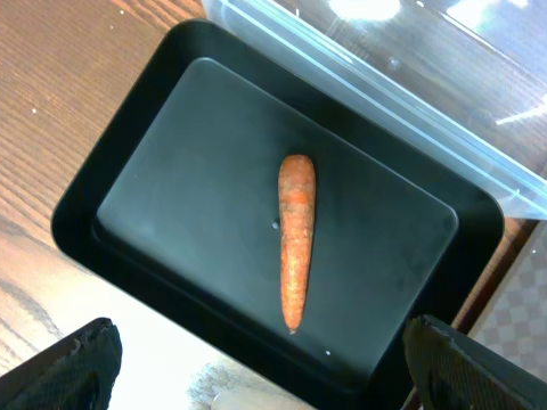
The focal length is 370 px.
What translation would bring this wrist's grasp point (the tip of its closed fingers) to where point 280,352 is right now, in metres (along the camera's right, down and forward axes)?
(0.010, 0.079, 0.189)

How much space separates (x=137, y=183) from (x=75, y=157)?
0.05m

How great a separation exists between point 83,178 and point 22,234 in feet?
0.27

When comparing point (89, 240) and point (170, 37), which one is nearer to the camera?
point (170, 37)

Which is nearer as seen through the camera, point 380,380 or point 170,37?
point 170,37

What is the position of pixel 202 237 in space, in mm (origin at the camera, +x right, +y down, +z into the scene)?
(-55, 25, 283)

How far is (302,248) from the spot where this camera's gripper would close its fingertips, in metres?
0.17

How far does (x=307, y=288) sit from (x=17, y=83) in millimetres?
276

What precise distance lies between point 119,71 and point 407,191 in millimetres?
246

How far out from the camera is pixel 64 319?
0.28m

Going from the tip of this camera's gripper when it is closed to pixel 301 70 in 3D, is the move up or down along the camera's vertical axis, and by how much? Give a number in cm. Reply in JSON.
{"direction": "up", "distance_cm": 12.1}

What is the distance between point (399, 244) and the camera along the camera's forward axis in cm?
29.2

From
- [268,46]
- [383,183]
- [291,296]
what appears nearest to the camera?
[268,46]

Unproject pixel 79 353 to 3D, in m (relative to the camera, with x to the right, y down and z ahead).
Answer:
(-0.040, 0.031, 0.074)

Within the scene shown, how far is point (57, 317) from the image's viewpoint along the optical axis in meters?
0.28

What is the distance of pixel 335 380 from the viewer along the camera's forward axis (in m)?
0.29

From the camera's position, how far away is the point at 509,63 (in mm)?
303

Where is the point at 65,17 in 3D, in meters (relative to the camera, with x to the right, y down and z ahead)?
(-0.165, -0.148, 0.285)

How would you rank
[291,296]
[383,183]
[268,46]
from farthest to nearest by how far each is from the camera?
[383,183]
[291,296]
[268,46]

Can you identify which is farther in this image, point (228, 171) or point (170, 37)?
point (228, 171)

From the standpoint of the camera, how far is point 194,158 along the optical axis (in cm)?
28.4

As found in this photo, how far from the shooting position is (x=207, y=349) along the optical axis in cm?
28.4

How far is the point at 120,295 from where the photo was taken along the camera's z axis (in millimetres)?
281

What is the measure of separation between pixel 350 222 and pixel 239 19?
16.4 centimetres

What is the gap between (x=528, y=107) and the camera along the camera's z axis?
0.993 ft

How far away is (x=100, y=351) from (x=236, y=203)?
204 millimetres

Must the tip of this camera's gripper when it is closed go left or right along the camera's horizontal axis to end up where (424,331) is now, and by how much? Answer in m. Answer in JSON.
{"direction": "right", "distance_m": 0.040}
